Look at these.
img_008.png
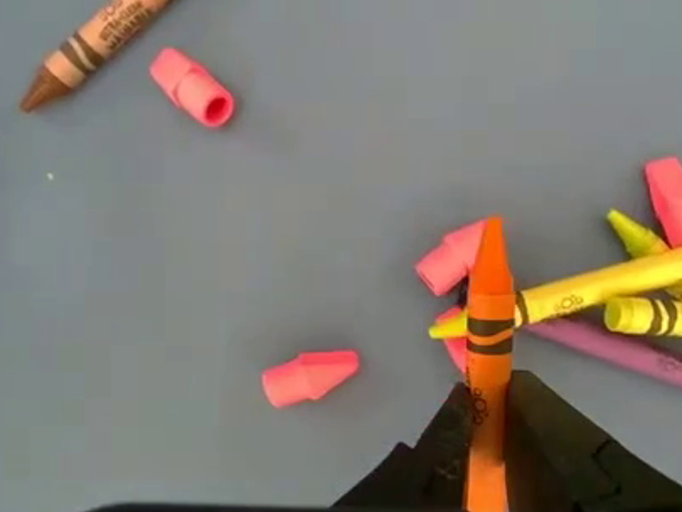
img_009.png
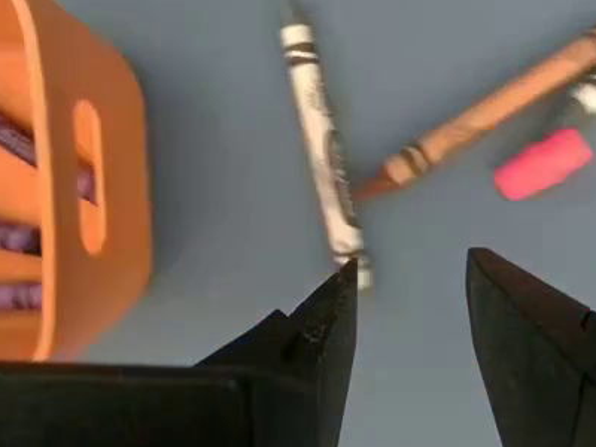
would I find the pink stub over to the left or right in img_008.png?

left

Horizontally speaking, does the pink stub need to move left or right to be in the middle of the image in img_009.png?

left

